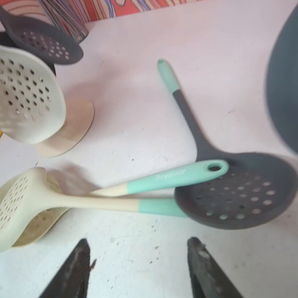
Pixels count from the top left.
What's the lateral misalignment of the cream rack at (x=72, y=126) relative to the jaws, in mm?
left: 131 mm
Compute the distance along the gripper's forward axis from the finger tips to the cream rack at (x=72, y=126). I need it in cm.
roughly 29.3 cm
